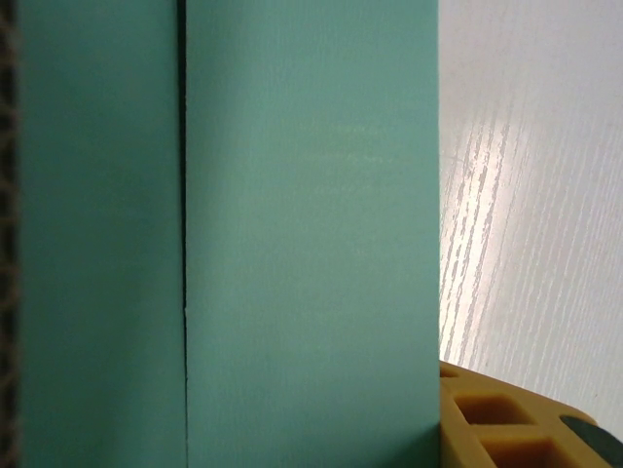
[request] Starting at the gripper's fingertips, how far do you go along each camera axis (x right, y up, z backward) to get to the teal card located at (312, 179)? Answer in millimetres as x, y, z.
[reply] [-1, 43, 36]
